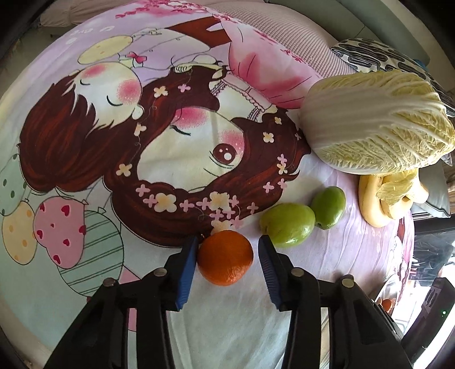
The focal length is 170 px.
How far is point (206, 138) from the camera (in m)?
0.144
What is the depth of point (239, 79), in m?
0.164
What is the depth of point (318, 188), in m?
0.179
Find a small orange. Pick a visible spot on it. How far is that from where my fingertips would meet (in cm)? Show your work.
Where the fingertips would meet: at (226, 240), depth ≈ 13.1 cm
Small orange: at (225, 257), depth ≈ 10.2 cm
Forward = object depth − fingertip depth = 10.2 − 13.1 = -2.9 cm
Right of the fingertips ≈ -0.1 cm
Down from the fingertips ≈ 0.4 cm
Distance = √(forward² + right² + down²) = √((-2.9)² + (-0.1)² + 0.4²) = 2.9 cm
